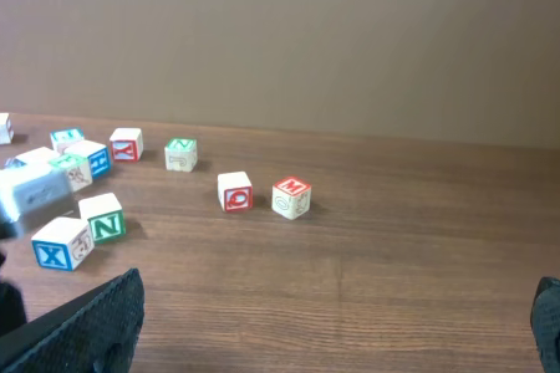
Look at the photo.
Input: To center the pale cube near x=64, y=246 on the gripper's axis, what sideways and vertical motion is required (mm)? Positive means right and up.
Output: (-219, -132)
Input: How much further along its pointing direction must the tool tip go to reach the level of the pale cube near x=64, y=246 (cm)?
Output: 18.3
